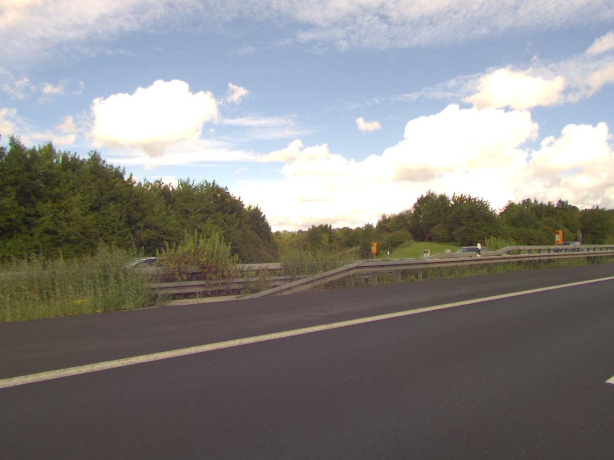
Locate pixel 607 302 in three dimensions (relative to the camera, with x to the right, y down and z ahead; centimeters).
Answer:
(685, 161, 1115)

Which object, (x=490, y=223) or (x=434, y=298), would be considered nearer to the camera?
(x=434, y=298)

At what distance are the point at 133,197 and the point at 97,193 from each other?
14.6 ft

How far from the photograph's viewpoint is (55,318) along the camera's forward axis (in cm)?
759

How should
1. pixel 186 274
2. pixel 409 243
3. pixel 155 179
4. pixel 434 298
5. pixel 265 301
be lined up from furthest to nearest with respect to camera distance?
pixel 409 243 → pixel 155 179 → pixel 186 274 → pixel 434 298 → pixel 265 301

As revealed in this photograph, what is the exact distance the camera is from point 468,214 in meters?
75.0

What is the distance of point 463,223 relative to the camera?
79828 mm

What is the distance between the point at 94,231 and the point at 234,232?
67.2 ft

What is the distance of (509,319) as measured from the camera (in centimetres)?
863

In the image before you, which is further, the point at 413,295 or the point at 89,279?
the point at 413,295

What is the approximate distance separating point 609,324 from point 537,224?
3166 inches

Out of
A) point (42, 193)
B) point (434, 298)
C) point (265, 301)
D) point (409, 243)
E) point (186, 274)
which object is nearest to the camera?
point (265, 301)

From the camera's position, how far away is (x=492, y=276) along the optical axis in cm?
1782

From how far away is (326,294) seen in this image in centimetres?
1160

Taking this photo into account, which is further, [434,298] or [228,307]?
[434,298]

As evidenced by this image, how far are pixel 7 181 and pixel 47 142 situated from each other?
925 centimetres

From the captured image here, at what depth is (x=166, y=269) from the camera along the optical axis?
40.4 ft

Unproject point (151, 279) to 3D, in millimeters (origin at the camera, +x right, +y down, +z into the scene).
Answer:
(-4122, 1255, 11819)

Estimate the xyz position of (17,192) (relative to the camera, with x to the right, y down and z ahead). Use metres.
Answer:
(-25.88, -3.27, 39.00)

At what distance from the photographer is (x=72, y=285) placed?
32.2ft

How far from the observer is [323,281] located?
13.3m

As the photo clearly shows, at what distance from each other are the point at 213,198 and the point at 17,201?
24716 millimetres

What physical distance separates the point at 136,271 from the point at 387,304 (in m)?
5.92
